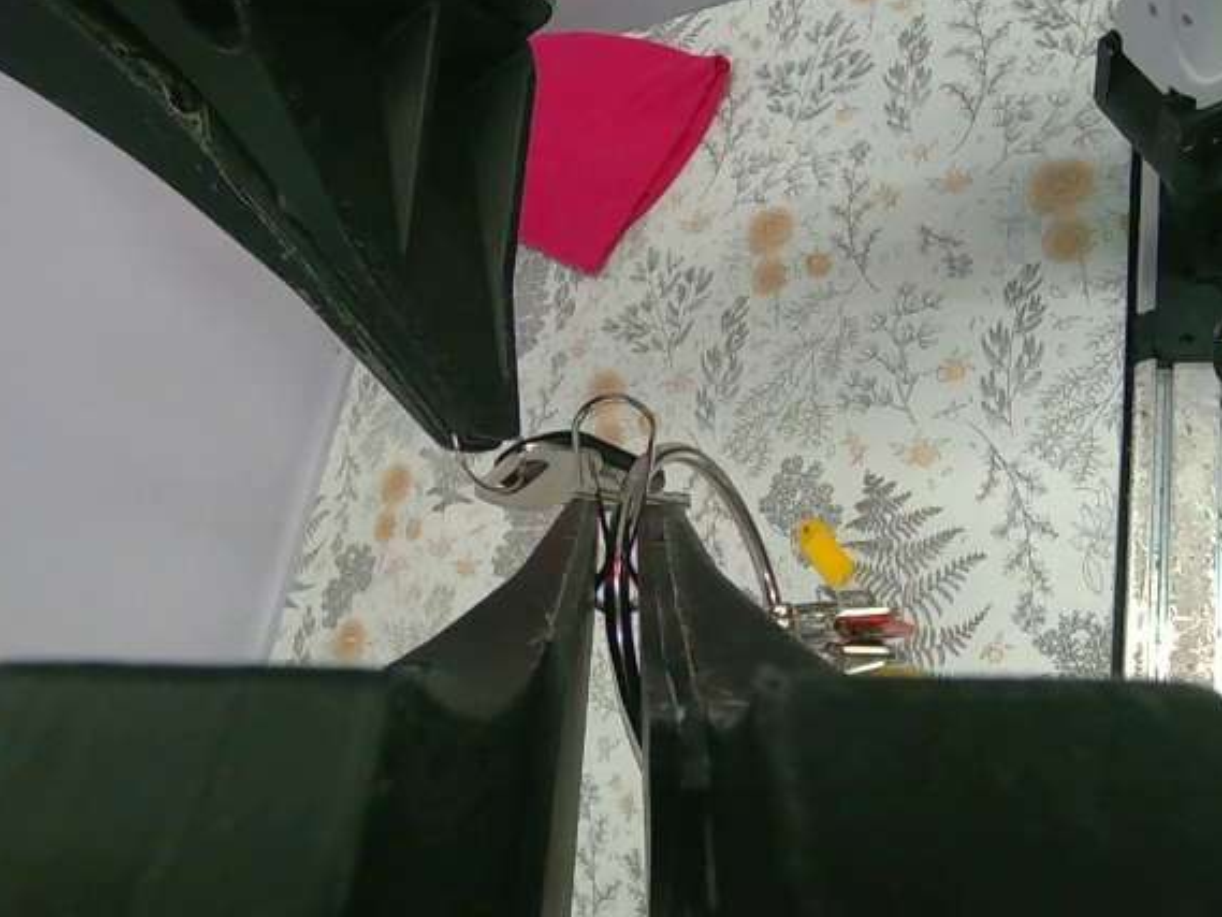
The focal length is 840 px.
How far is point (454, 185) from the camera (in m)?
0.16
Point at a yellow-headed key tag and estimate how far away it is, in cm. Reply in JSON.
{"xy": [817, 542], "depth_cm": 53.9}
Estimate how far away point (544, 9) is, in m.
0.16
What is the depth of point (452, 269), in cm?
15.1
